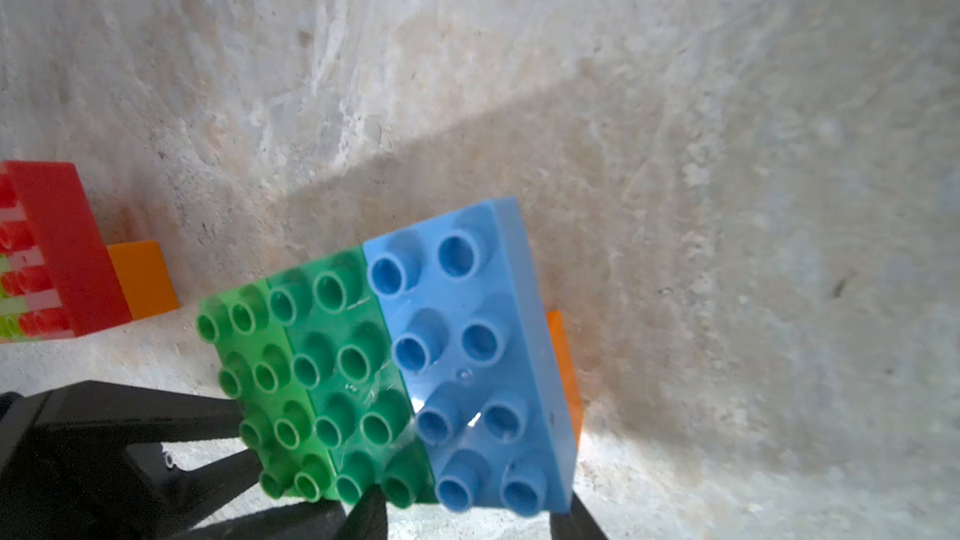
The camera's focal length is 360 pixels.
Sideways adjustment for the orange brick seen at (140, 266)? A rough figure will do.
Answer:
About 151 mm to the left, I think.
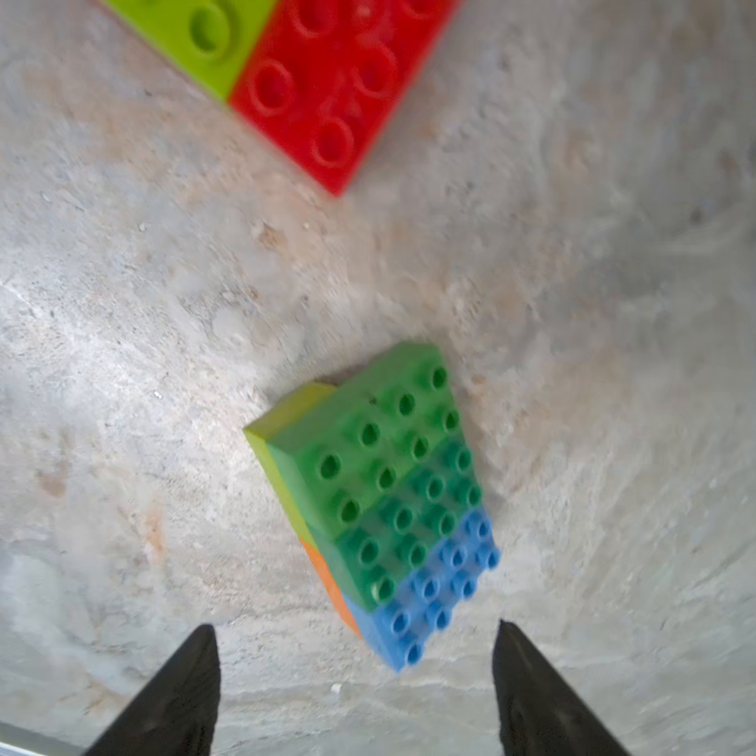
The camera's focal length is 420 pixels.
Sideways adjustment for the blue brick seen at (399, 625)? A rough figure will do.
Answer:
About 18 mm to the right, I think.
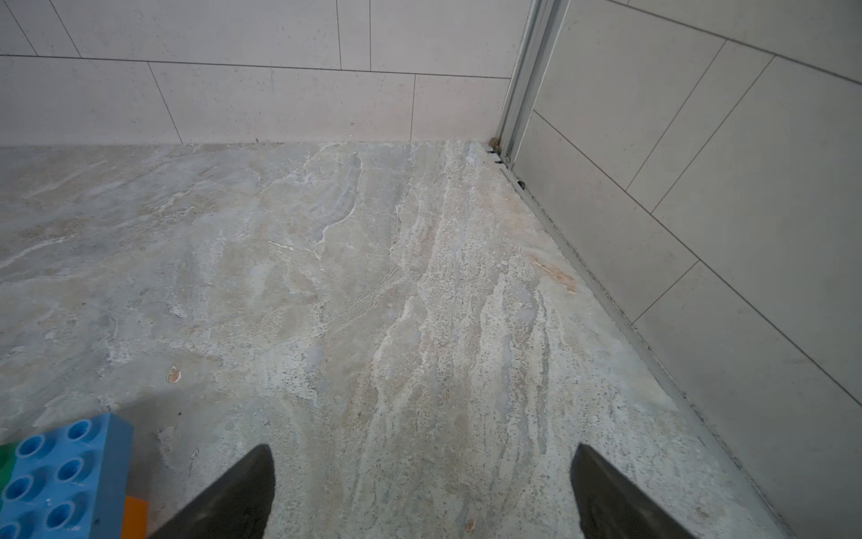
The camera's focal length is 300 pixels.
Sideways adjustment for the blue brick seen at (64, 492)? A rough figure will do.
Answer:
About 151 mm to the left, I think.
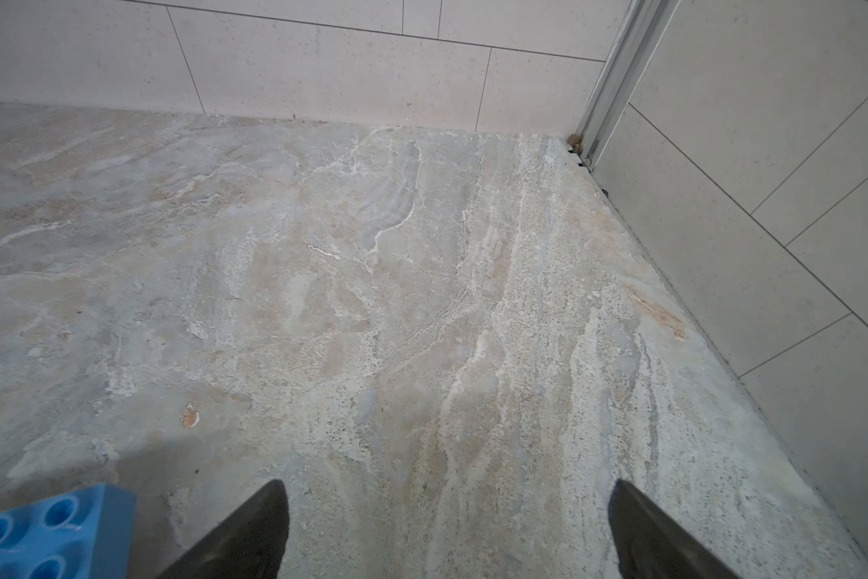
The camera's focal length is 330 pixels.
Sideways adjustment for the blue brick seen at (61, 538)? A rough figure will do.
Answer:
About 126 mm to the left, I think.
